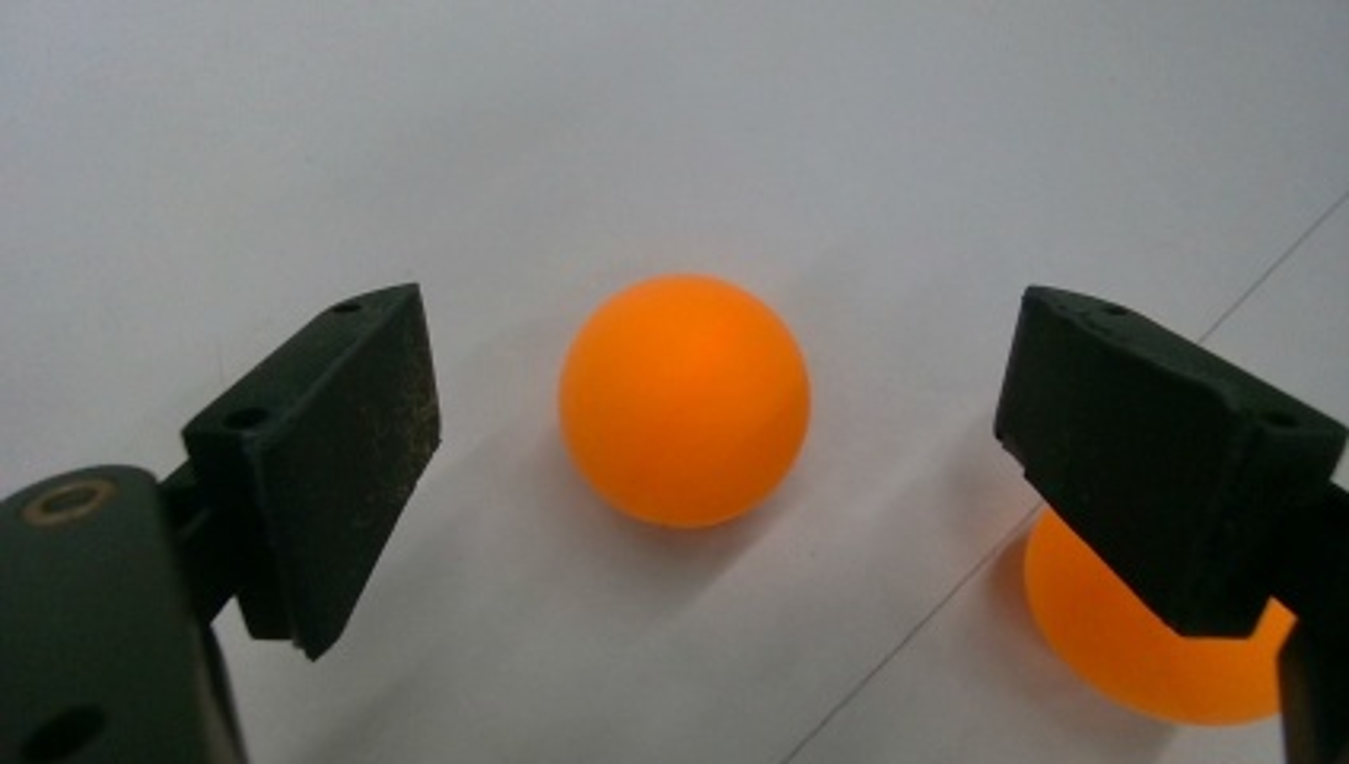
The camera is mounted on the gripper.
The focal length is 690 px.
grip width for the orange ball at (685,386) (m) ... 0.036
